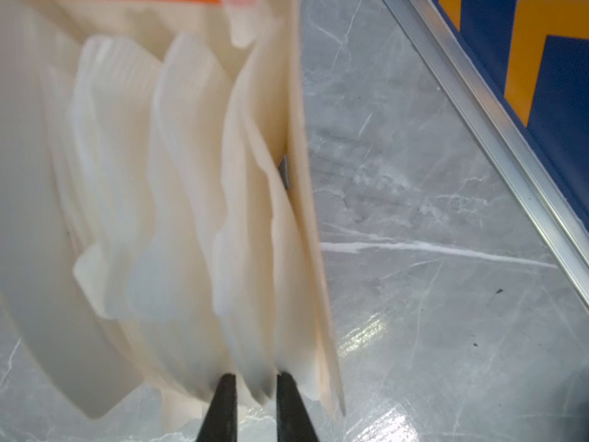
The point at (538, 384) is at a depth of 6.9 in.
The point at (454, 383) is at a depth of 6.7 in.
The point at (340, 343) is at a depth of 6.5 in.
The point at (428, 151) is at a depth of 7.0 in.
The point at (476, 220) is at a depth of 7.0 in.
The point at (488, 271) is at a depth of 7.0 in.
